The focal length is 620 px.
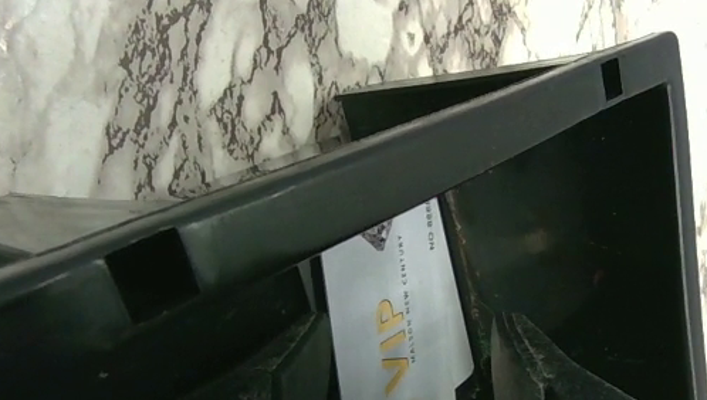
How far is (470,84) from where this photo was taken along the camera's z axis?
13.7 cm

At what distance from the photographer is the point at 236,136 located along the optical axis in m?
0.15

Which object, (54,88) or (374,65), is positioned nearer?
(54,88)

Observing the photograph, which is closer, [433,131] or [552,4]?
[433,131]

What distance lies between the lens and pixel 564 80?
0.10 metres

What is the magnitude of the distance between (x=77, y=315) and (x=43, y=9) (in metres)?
0.09

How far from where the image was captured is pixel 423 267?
184 mm

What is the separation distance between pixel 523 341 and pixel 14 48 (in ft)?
0.36

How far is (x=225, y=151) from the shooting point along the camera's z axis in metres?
0.15

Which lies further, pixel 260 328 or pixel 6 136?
pixel 260 328

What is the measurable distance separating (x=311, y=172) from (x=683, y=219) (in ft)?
0.33

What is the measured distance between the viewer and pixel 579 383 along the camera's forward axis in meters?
0.09

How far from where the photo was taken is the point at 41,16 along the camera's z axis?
128 mm

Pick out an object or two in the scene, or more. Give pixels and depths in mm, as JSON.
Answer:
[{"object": "tray", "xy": [429, 173], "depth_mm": 86}, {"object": "pale card", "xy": [392, 370], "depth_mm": 178}]

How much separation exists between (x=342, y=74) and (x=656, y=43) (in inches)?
3.26

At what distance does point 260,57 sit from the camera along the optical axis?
157 mm

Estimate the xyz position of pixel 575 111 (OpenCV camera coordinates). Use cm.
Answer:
(3.9, -1.6, 10.6)

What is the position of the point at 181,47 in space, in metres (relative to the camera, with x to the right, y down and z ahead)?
(-0.037, -0.033, 0.145)
